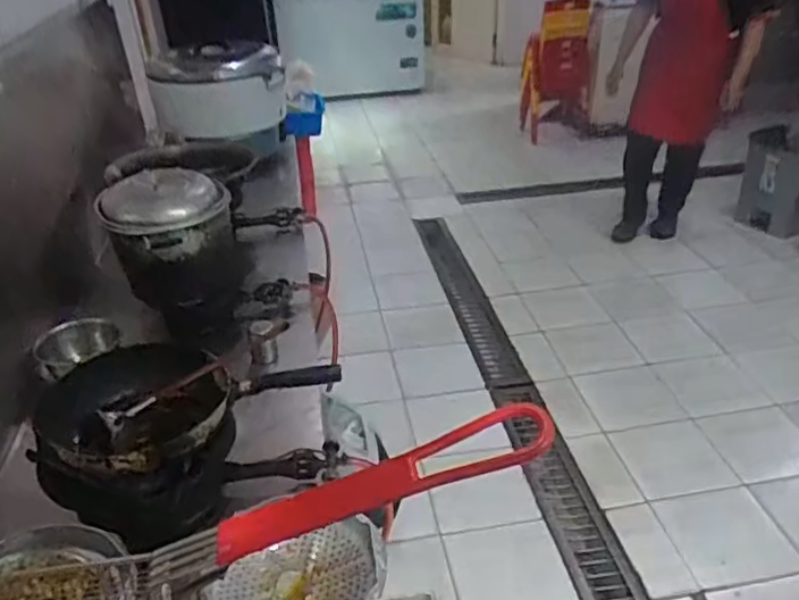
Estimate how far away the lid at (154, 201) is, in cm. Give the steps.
Opposite edges: (95, 210), (228, 191)
Actual span ≈ 28.3 cm
Span in pixels = √((228 − 95)² + (210 − 191)²) = 134 px
Focal length ≈ 680 px
Distance = focal length × actual span ÷ span in pixels = 680 × 28.3 ÷ 134 = 143.6 cm
